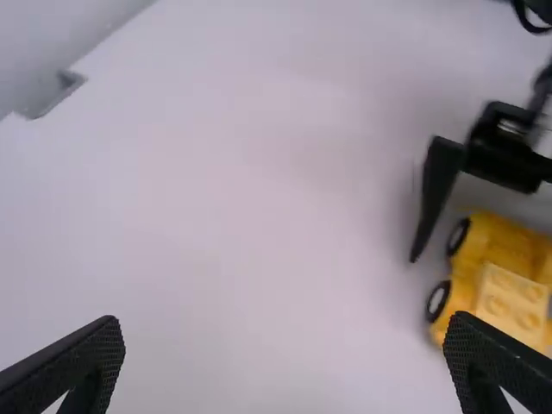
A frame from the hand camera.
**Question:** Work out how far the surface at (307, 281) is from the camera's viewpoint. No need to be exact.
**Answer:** 22 centimetres

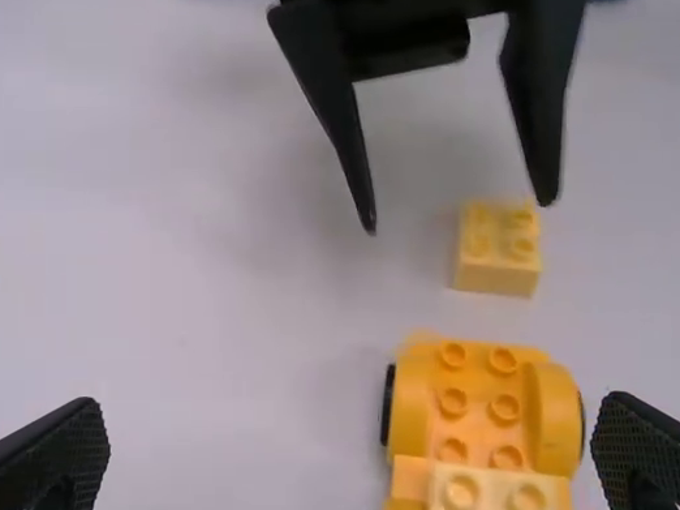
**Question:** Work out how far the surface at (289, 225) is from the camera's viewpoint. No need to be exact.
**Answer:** 24 centimetres

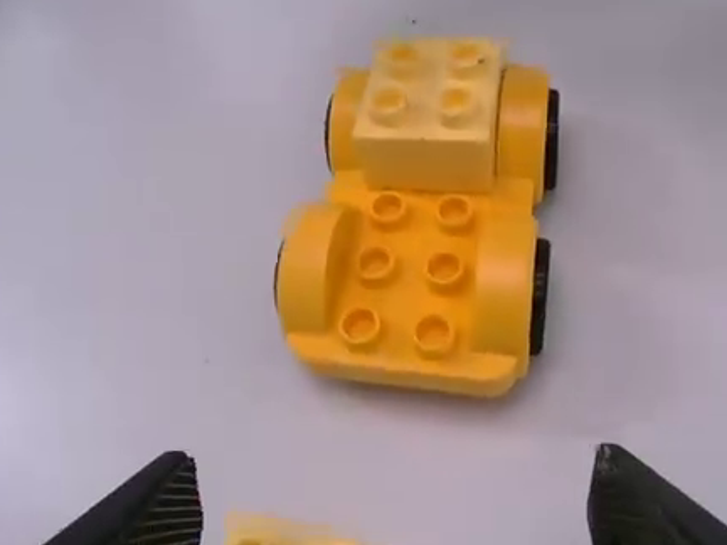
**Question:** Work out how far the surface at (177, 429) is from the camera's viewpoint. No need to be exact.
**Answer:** 17 centimetres

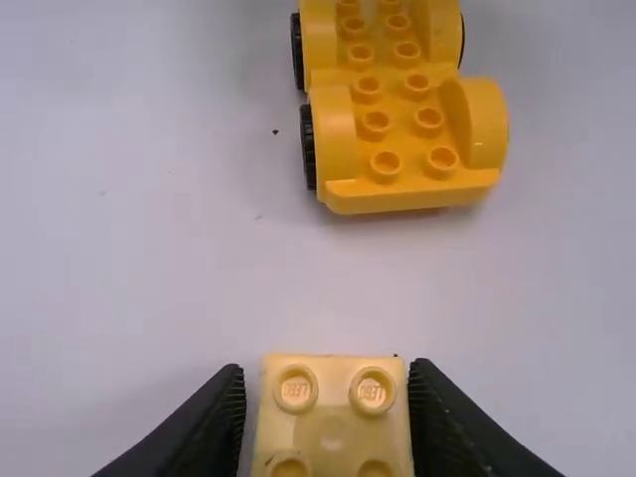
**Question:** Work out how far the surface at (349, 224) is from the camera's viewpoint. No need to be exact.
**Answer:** 13 centimetres

